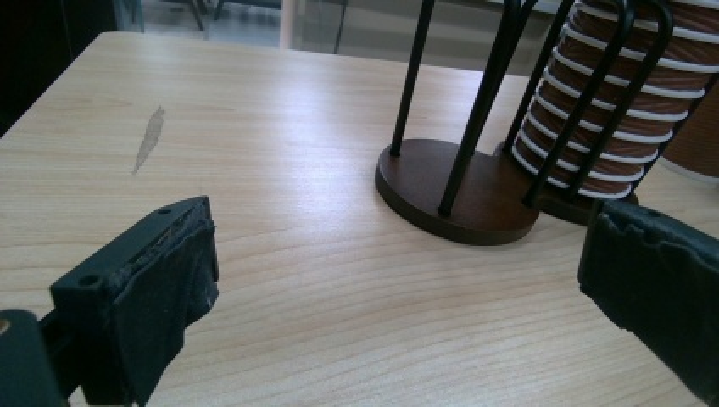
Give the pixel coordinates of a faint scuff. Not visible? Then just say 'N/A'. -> (148,134)
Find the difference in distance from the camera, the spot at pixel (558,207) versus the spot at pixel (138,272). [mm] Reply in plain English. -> Something like 186 mm.
